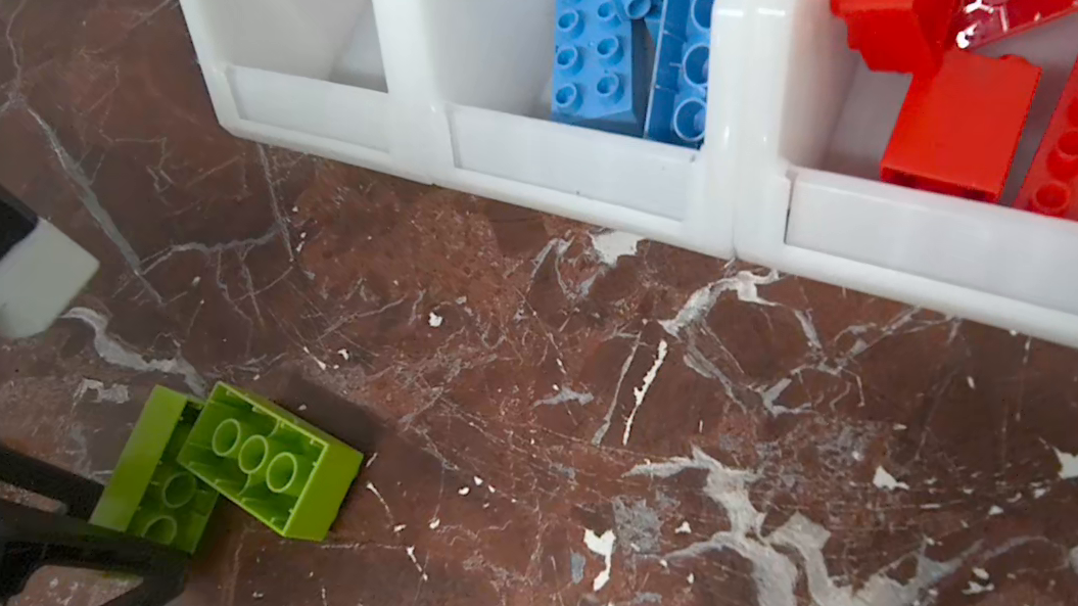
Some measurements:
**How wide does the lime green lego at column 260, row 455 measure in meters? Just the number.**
0.035

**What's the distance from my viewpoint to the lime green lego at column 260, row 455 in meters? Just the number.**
0.251

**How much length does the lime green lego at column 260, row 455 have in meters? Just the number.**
0.063

